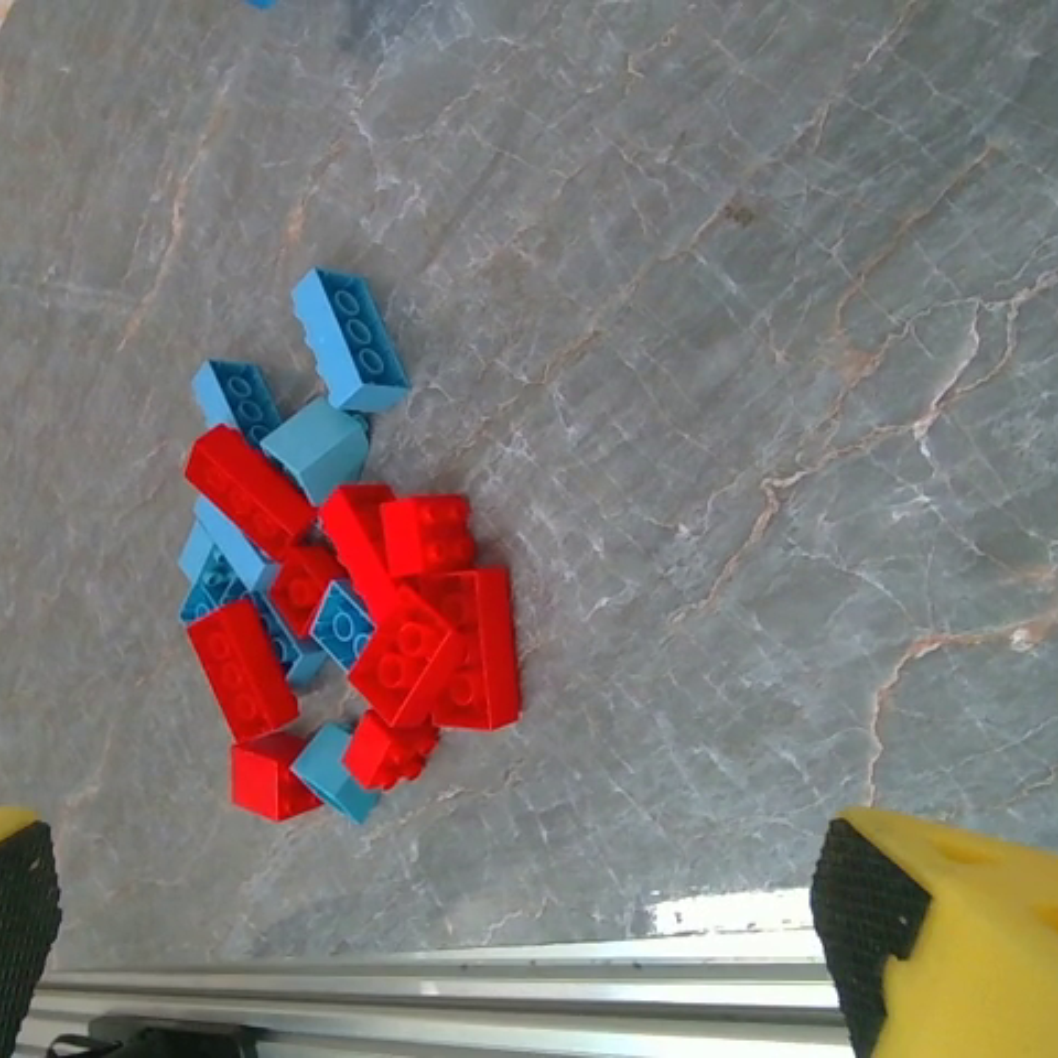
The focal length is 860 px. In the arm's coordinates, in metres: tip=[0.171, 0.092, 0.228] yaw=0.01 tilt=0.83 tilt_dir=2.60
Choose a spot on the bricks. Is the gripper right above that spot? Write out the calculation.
Bricks: pixel (422, 640)
Going straight down, the gripper lands at: (940, 608)
Gap right in the picture ≈ -0.171 m
Gap up in the picture ≈ -0.025 m
Picture right, in the arm's axes = (cos(yaw), sin(yaw)) = (cos(0.01), sin(0.01)) = (1.000, 0.010)
Picture up, in the arm's axes = (-sin(yaw), cos(yaw)) = (-0.010, 1.000)
Move = gap right * picture right + gap up * picture up = -0.171 * (1.000, 0.010) + (-0.025) * (-0.010, 1.000) = (-0.171, -0.027) m
Goal = tip + move = (0.171, 0.092) + (-0.171, -0.027) = (0.000, 0.065) m
Distance to move = sqrt((-0.171)^2 + (-0.027)^2) = 0.173 m
Lined up (within 0.02 m)? 0.173 >= 0.02, so no
